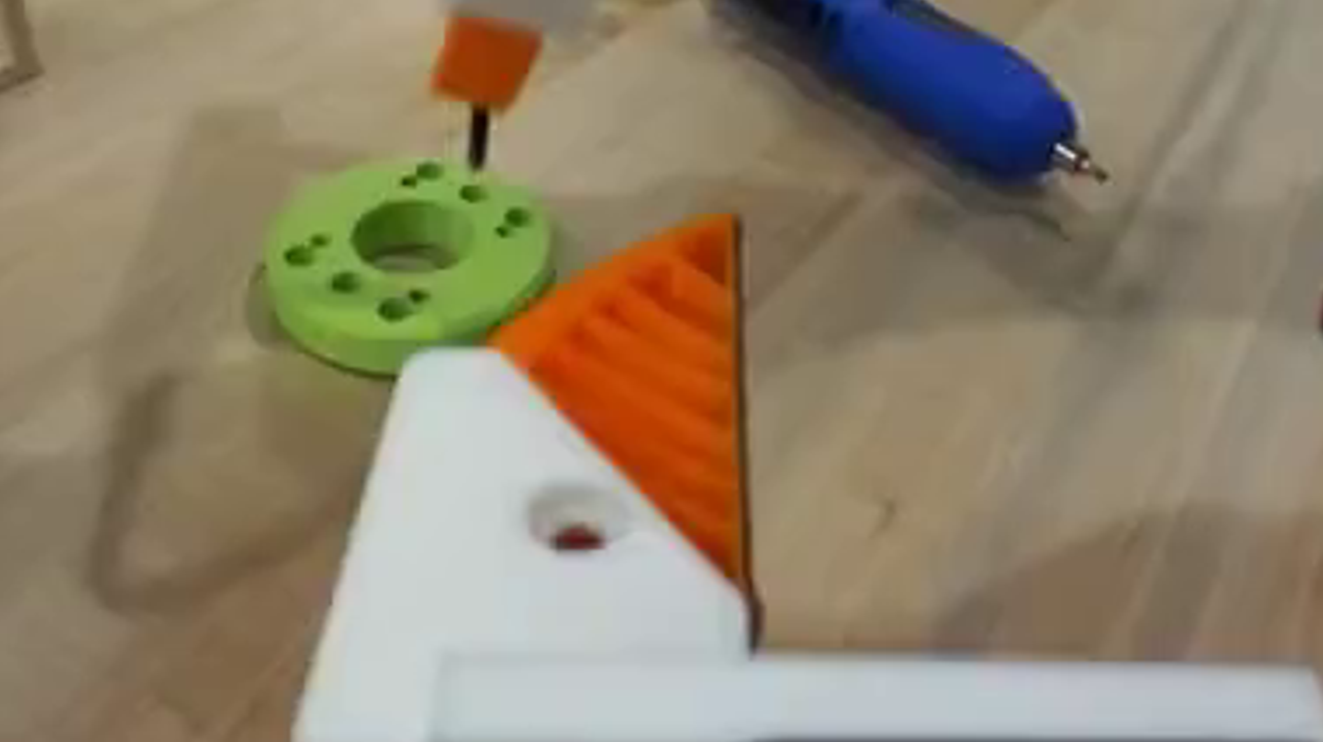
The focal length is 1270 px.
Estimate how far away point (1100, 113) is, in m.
0.558
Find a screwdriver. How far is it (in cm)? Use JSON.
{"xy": [957, 89], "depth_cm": 48.9}
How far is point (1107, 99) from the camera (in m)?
0.567
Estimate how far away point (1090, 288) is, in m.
0.461
